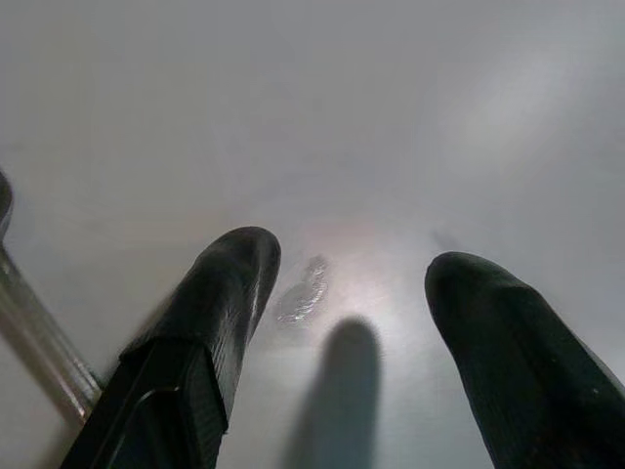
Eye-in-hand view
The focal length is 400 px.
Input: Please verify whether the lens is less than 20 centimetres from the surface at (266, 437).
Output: Yes.
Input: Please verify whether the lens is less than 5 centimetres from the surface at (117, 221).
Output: No.
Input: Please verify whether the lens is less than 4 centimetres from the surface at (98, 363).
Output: No.
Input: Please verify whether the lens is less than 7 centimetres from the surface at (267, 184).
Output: No.
